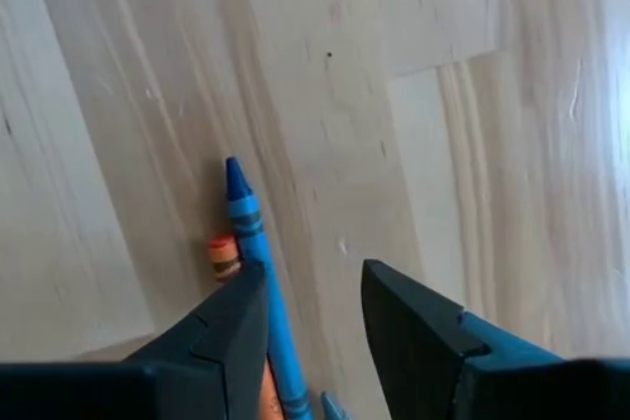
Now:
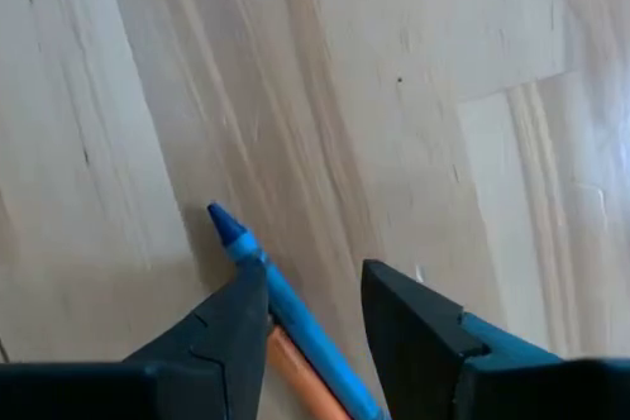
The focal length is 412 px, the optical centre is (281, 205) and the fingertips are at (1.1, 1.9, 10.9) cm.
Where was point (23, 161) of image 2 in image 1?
out of view
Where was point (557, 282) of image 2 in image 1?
[478, 255]
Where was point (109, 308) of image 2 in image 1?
[38, 275]
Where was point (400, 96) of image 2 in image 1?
[328, 71]
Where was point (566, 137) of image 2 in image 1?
[494, 114]
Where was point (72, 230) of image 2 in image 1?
out of view
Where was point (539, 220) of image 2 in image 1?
[464, 196]
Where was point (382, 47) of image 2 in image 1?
[312, 20]
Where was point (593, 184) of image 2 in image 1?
[519, 161]
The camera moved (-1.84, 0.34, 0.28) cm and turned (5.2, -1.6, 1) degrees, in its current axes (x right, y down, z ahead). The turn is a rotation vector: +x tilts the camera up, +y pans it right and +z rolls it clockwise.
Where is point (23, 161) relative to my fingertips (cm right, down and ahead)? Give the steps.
Match in image 1: out of view, so can't triangulate
Depth by eye: about 11.0 cm
Right of the camera = (x - centre x) * depth / focal length = (23 - 281) * 11.0 / 412 = -6.9 cm
Down from the camera = (y - centre y) * depth / focal length = (161 - 205) * 11.0 / 412 = -1.2 cm
From the fingertips = (right, down, depth) - fingertips = (-6.9, -1.2, 11.0) - (1.1, 1.9, 10.9) = (-8.0, -3.1, 0.1) cm
Is that point where the fingertips would close? no
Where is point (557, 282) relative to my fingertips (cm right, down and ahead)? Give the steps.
Match in image 1: (478, 255)
Lens distortion: small
Corrected for the turn = (478, 255) rotated by (-5.2, 1.6, -1) degrees = (497, 291)
Parallax in x = 497 - 557 = -60 px
Pixels from centre = 497 - 281 = 216 px
Depth = (focal length * move right - pixels from centre * move ahead) / parallax = (412 * (-1.84) - 216 * 0.28) / (-60) = (-758.08 - 60.48) / (-60) = -818.56 / (-60) = 13.6 cm
Right of the camera = (x - centre x) * depth / focal length = (557 - 281) * 13.6 / 412 = 9.1 cm
Down from the camera = (y - centre y) * depth / focal length = (282 - 205) * 13.6 / 412 = 2.5 cm
From the fingertips = (right, down, depth) - fingertips = (9.1, 2.5, 13.6) - (1.1, 1.9, 10.9) = (8.0, 0.6, 2.7) cm
Is that point where the fingertips would close? no
